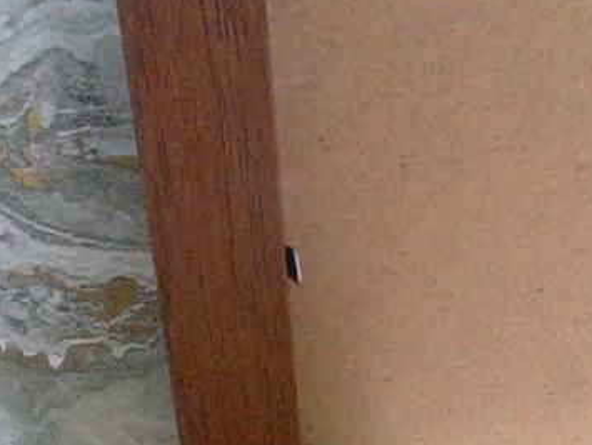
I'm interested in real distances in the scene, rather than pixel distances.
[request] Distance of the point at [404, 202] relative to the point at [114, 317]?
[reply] 4 centimetres.
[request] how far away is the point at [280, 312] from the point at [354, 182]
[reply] 2 centimetres.
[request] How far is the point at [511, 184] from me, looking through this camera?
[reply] 9 centimetres.
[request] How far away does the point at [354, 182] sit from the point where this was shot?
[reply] 9 centimetres.
